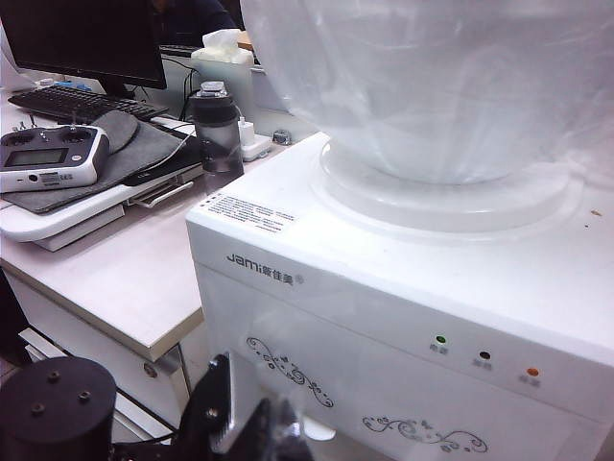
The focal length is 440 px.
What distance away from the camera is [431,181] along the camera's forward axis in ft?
0.99

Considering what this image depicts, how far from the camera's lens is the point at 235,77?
1020mm

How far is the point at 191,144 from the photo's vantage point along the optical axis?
0.84m

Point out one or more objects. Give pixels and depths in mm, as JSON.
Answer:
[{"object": "smoky bottle", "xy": [216, 129], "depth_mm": 702}, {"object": "remote control", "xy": [47, 158], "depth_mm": 690}]

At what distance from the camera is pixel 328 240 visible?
11.64 inches

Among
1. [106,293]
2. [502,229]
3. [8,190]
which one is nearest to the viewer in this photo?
[502,229]

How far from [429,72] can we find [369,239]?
4.60 inches

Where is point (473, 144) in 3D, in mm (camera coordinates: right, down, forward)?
(92, -48, 249)

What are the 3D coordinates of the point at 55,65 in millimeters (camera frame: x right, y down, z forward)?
(-621, -393, 1056)

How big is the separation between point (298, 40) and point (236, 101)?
844mm

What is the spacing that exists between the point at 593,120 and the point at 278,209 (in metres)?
0.21

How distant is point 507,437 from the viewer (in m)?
0.26

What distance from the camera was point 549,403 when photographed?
0.23 m

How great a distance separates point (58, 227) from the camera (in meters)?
0.63

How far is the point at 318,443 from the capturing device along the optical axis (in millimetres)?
353

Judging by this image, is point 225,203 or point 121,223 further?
point 121,223

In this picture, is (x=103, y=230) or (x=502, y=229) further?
(x=103, y=230)

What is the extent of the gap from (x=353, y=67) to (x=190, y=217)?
0.17 m
